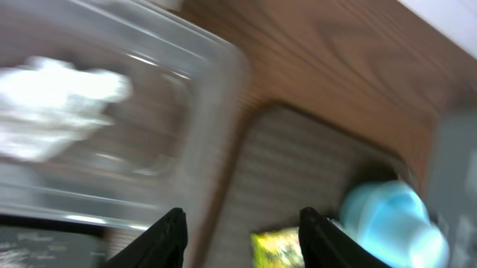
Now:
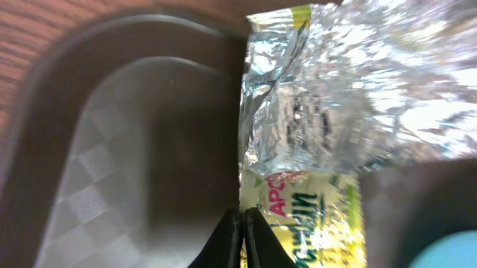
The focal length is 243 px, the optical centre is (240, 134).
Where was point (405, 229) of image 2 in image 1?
[348, 186]
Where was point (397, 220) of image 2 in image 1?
[345, 182]
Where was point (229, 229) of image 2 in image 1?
on the gripper
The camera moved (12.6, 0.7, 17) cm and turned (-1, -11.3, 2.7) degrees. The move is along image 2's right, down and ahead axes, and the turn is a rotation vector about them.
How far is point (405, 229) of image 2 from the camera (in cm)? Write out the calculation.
Match in image 1: (348, 186)
Lens distortion: small
Corrected for the turn = (348, 186) rotated by (1, 11.3, -2.7) degrees = (414, 181)
Parallax in y = 181 - 229 = -48 px
Pixels from centre = 181 - 134 = 47 px
Depth = (focal length * move down - pixels from centre * move ahead) / parallax = (243 * 0.7 - 47 * 17) / (-48) = (170.1 - 799) / (-48) = -628.9 / (-48) = 13.1 cm
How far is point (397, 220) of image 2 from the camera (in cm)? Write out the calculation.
Match in image 1: (345, 182)
Lens distortion: small
Corrected for the turn = (345, 182) rotated by (1, 11.3, -2.7) degrees = (410, 176)
Parallax in y = 176 - 220 = -44 px
Pixels from centre = 176 - 134 = 42 px
Depth = (focal length * move down - pixels from centre * move ahead) / parallax = (243 * 0.7 - 42 * 17) / (-44) = (170.1 - 714) / (-44) = -543.9 / (-44) = 12.4 cm
